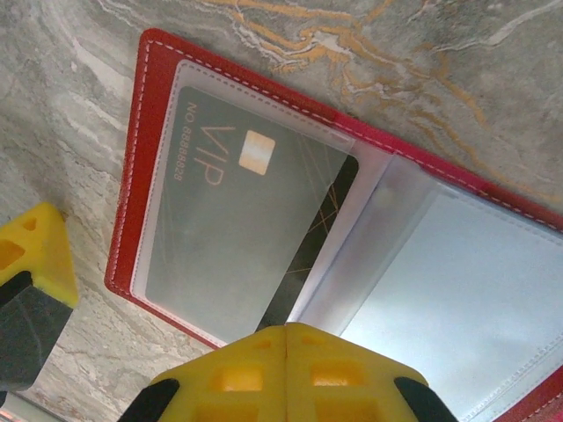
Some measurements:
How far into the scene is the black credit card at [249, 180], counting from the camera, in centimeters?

The estimated depth of the black credit card at [249, 180] from the camera is 10.8 cm.

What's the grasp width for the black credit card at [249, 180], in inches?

The black credit card at [249, 180] measures 2.3 in across.

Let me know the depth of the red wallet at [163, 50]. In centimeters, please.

The estimated depth of the red wallet at [163, 50] from the camera is 10.0 cm.

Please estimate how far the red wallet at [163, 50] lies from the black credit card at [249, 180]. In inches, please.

The segment joining the red wallet at [163, 50] and the black credit card at [249, 180] has a length of 1.8 in.

